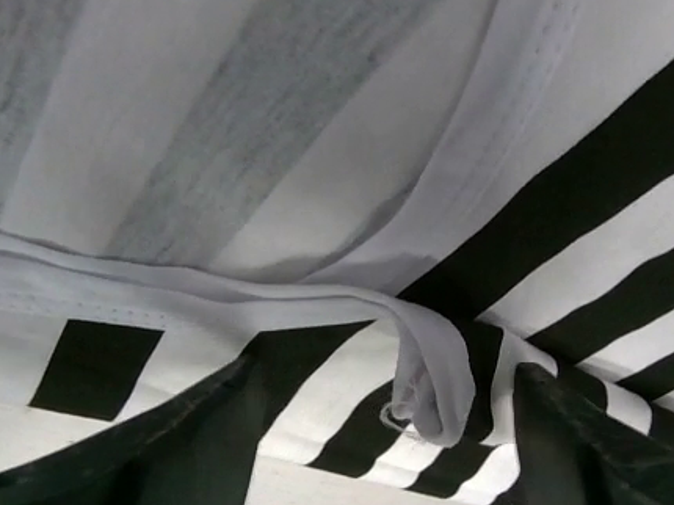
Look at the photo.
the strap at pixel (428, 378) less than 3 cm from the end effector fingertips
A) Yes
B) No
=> A)
